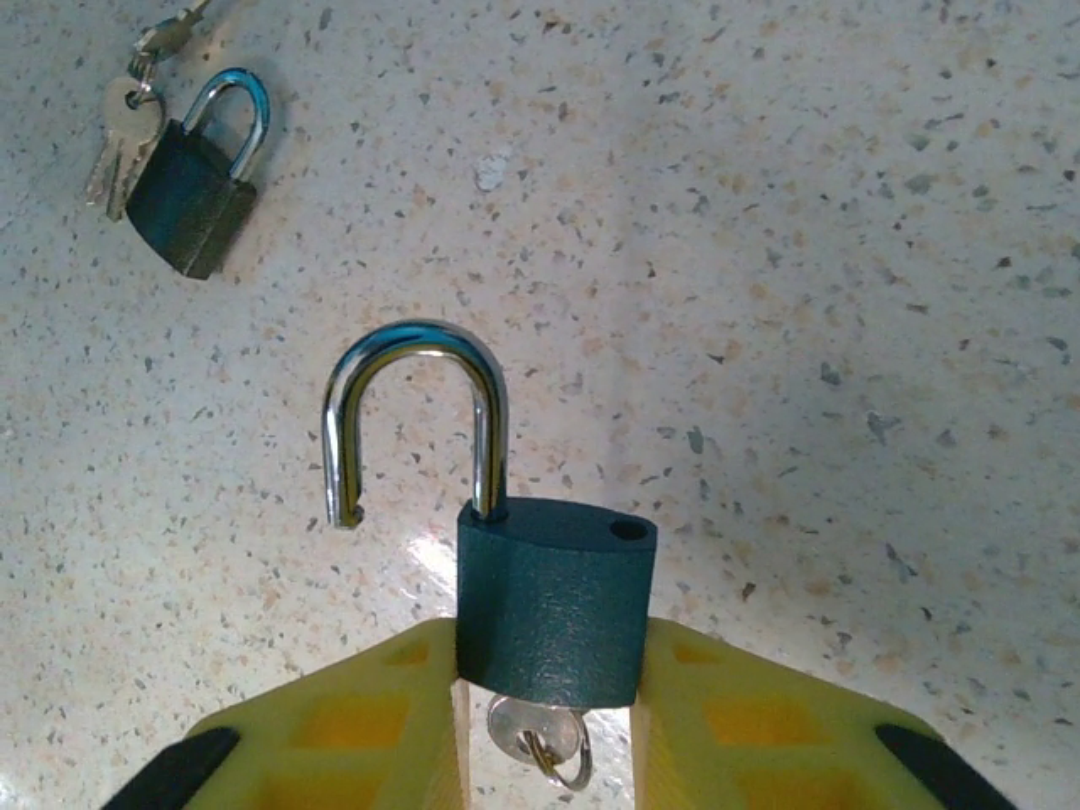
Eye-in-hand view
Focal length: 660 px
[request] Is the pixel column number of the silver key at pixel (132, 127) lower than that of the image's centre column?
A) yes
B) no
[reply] A
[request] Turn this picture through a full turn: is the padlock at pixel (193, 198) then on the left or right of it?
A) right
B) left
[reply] B
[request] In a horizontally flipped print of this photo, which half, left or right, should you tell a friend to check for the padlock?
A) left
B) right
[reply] B
